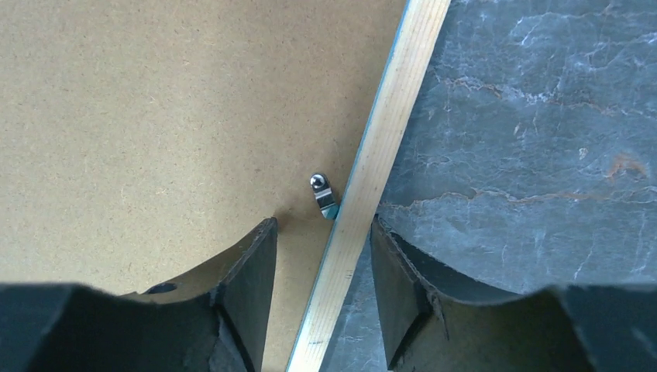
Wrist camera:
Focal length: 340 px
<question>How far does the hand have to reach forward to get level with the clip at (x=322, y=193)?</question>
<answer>14 millimeters</answer>
